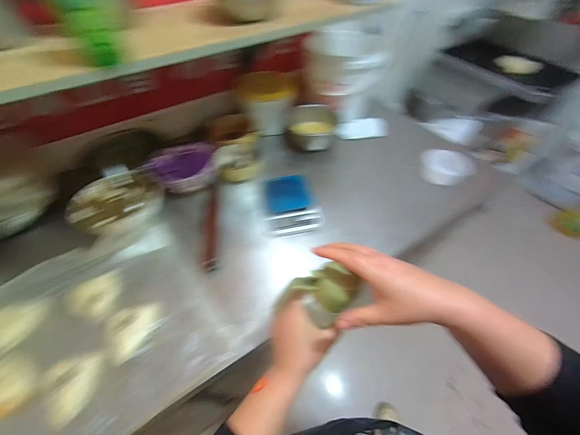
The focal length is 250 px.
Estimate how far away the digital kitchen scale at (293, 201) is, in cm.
67.2
